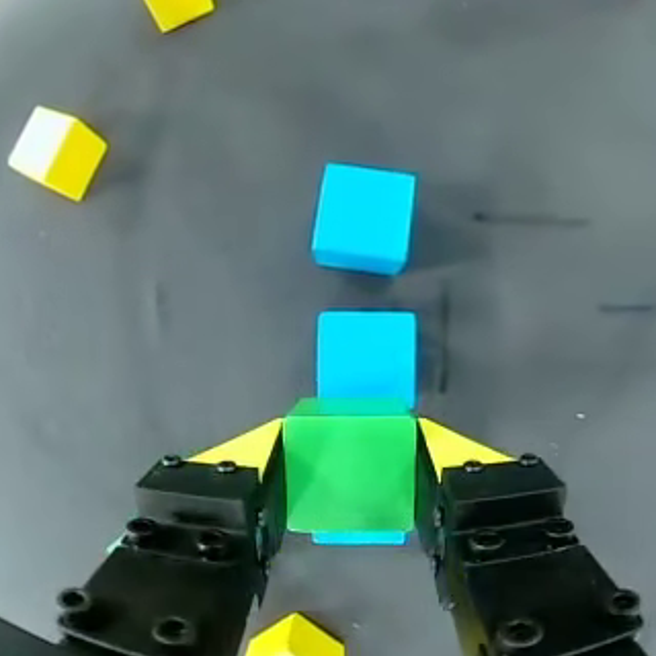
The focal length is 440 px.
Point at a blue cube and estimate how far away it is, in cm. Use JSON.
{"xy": [363, 210], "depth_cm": 13.8}
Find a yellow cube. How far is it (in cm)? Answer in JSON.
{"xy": [58, 150], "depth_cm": 14.1}
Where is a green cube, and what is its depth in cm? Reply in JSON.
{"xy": [349, 447], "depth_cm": 9.0}
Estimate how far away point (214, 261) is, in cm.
16.4
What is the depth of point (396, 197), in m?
0.139
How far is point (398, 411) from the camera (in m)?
0.100
